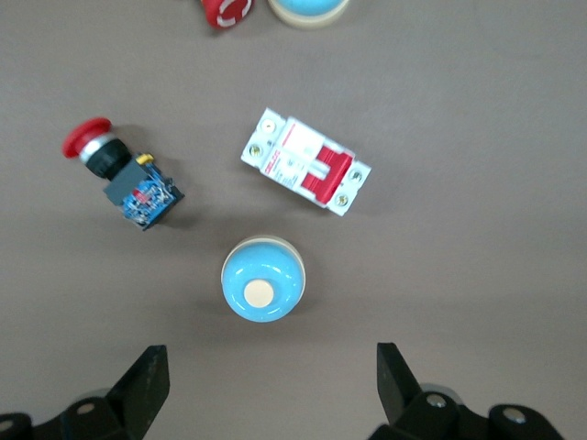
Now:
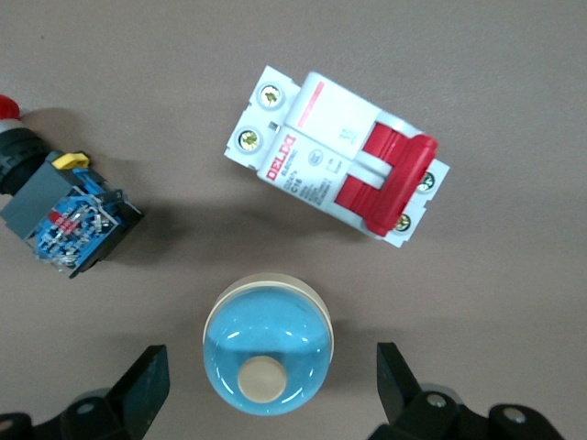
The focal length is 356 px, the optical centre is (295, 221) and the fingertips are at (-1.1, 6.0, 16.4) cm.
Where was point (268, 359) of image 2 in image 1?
[262, 281]
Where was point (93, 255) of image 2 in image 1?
[157, 217]
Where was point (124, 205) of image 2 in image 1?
[174, 188]
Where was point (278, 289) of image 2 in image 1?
[269, 243]
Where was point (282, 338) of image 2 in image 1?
[271, 271]
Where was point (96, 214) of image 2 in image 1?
[161, 192]
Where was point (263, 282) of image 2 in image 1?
[260, 239]
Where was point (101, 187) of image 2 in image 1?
[160, 176]
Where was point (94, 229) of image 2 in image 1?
[159, 201]
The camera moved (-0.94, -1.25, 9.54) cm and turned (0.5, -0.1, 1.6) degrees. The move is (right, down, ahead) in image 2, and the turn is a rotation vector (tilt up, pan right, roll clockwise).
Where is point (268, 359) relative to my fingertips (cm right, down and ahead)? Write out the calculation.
Match in image 1: (262, 281)
Lens distortion: small
Without the rotation = (262, 281) rotated by (-0.5, 0.1, -1.6) degrees = (264, 285)
Disparity in y = 285 − 359 = -74 px
Pixels from centre = 285 − 221 = 64 px
Depth = (focal length × move down − pixels from centre × move ahead) ÷ disparity = (356 × (-1.25) − 64 × 9.54) ÷ (-74) = (-445 − 610.56) ÷ (-74) = -1055.56 ÷ (-74) = 14.3 cm
Right of the camera = (x − centre x) × depth ÷ focal length = (268 − 295) × 14.3 ÷ 356 = -1.1 cm
Down from the camera = (y − centre y) × depth ÷ focal length = (359 − 221) × 14.3 ÷ 356 = 5.5 cm
Offset = (right, down, depth) − fingertips = (-1.1, 5.5, 14.3) − (-1.1, 6.0, 16.4) = (0.0, -0.5, -2.1) cm
If I closed now, would that point be between the fingertips? yes
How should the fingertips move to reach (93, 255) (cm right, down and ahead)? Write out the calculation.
Match in image 1: (157, 217)
Lens distortion: small
Without the rotation = (157, 217) rotated by (-0.5, 0.1, -1.6) degrees = (158, 224)
Disparity in x = 158 − 93 = 65 px
Pixels from centre = 158 − 295 = -137 px
Depth = (focal length × move right − pixels from centre × move ahead) ÷ disparity = (356 × (-0.94) − (-137) × 9.54) ÷ 65 = (-334.64 − (-1306.98)) ÷ 65 = 972.34 ÷ 65 = 15.0 cm
Right of the camera = (x − centre x) × depth ÷ focal length = (93 − 295) × 15.0 ÷ 356 = -8.5 cm
Down from the camera = (y − centre y) × depth ÷ focal length = (255 − 221) × 15.0 ÷ 356 = 1.4 cm
Offset = (right, down, depth) − fingertips = (-8.5, 1.4, 15.0) − (-1.1, 6.0, 16.4) = (-7.4, -4.6, -1.4) cm
If I closed now, would that point be between the fingertips? no
